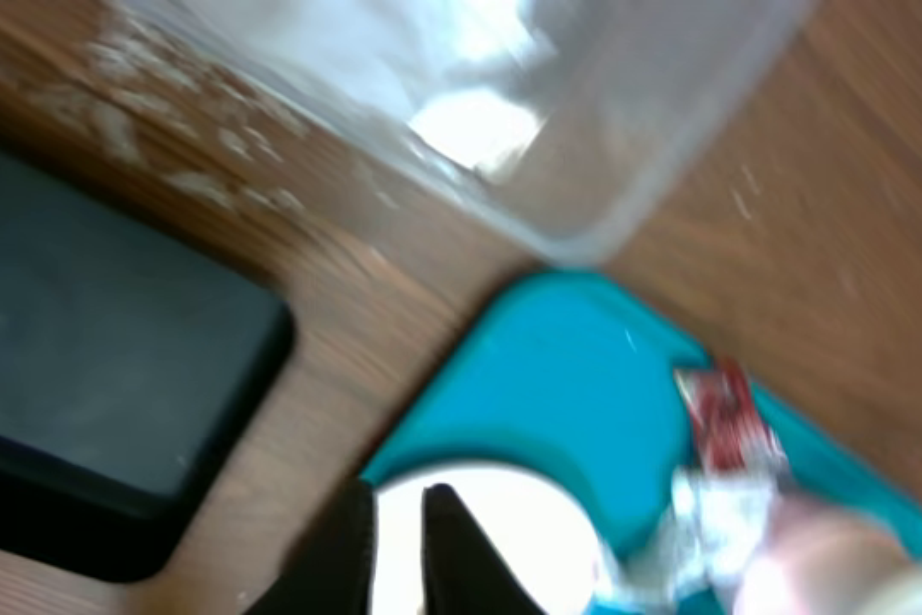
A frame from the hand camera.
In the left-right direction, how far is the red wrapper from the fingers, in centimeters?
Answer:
Close to 20.3 centimeters right.
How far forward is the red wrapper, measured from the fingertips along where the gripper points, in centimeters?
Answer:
That'd be 19.3 centimeters.
